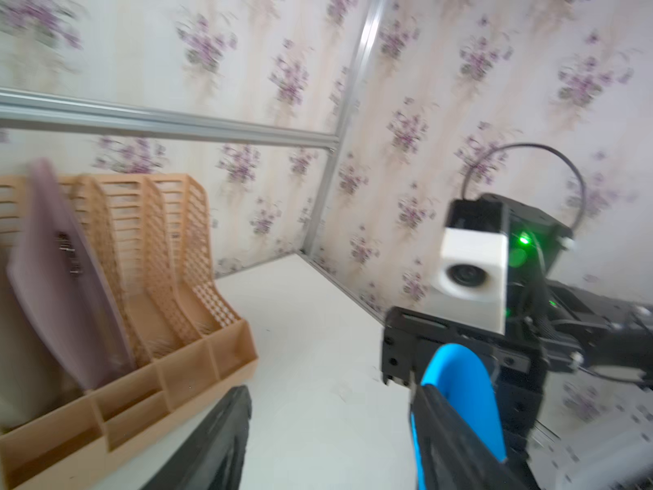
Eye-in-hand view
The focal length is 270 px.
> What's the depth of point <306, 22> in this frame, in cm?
64.7 cm
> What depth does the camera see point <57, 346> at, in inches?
12.7 in
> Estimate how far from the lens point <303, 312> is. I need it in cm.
76.6 cm
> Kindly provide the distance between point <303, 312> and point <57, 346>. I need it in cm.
50.9 cm
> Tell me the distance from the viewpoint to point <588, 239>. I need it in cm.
57.7 cm
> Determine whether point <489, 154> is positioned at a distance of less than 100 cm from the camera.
yes
